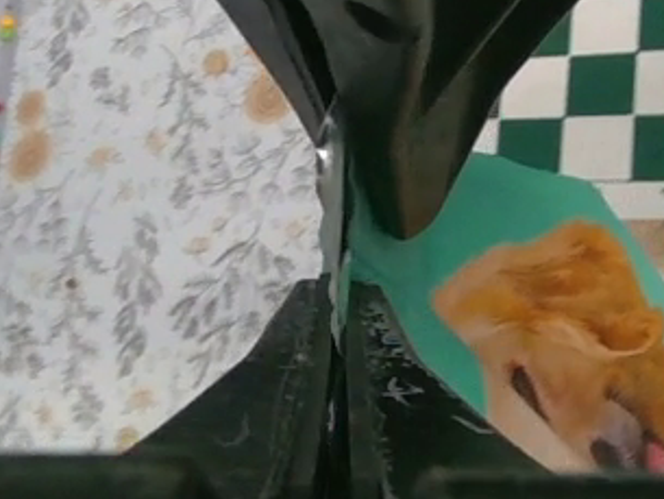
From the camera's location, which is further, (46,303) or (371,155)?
(46,303)

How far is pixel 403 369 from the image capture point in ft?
0.348

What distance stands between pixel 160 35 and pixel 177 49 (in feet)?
0.069

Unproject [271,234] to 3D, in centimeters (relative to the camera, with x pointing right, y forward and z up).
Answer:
(-3.7, 57.3, 1.0)

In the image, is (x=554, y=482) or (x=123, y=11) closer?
(x=554, y=482)

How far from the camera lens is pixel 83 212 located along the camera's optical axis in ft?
2.127

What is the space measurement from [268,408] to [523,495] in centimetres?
6.2

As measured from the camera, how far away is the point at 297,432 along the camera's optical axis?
8.9cm

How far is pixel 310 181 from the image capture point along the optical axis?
1.861 feet

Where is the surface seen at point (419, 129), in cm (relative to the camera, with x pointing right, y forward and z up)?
(1.3, 13.4, 1.7)

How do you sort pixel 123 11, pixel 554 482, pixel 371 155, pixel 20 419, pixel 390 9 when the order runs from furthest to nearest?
pixel 123 11
pixel 20 419
pixel 371 155
pixel 390 9
pixel 554 482

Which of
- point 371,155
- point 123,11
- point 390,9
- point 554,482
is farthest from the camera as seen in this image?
point 123,11

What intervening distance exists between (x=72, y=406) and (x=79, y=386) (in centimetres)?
1.3

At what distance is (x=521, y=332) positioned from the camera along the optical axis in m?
0.203

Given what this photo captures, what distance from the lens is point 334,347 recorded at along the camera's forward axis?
11.6 centimetres

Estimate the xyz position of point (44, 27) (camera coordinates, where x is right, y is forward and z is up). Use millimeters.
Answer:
(-224, 723, 173)

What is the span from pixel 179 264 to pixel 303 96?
1.562 feet

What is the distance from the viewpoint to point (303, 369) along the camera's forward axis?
10.6 centimetres

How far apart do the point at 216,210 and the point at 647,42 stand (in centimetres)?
27.8

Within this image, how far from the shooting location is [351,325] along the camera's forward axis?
124 mm

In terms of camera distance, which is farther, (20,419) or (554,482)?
(20,419)

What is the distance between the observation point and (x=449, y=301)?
0.188 metres
